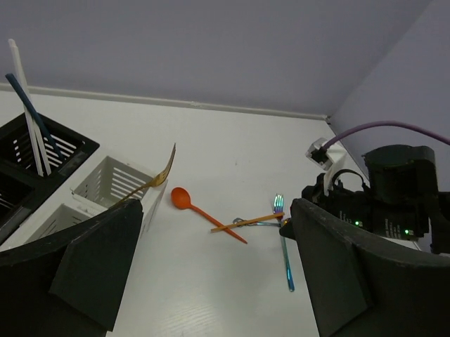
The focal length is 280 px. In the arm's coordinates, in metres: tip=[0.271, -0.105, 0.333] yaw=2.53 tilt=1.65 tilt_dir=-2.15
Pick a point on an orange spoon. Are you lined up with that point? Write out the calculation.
Orange spoon: pixel (180, 196)
Where the gripper would land if lowered straight down: below the image
Gap right in the image ≈ 0.030 m
Gap up in the image ≈ 0.240 m
Image right, in the arm's axes = (cos(yaw), sin(yaw)) = (cos(2.53), sin(2.53)) = (-0.819, 0.574)
Image up, in the arm's axes = (-sin(yaw), cos(yaw)) = (-0.574, -0.819)
Move = gap right × image right + gap up × image up = 0.030 × (-0.819, 0.574) + 0.240 × (-0.574, -0.819) = (-0.162, -0.179) m
New position = tip + move = (0.271, -0.105) + (-0.162, -0.179) = (0.109, -0.284) m
Length of the move = √((-0.162)² + (-0.179)²) = 0.241 m
Lined up (within 0.02 m)? 0.241 ≥ 0.02, so no
